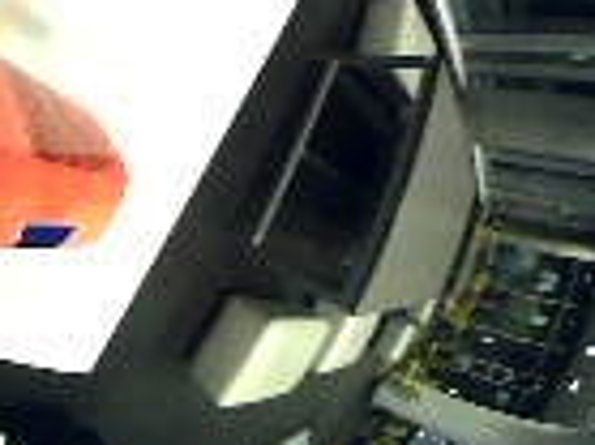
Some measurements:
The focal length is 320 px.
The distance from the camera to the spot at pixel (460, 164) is 6 ft.
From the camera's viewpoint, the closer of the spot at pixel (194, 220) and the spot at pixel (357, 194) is the spot at pixel (194, 220).
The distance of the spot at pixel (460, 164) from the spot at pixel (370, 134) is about 2 ft.
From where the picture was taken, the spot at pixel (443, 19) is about 7 ft away.
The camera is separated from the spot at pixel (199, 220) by 4 ft.
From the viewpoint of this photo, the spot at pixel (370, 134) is 7 ft away.
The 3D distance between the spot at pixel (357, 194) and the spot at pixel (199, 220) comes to 4 ft.
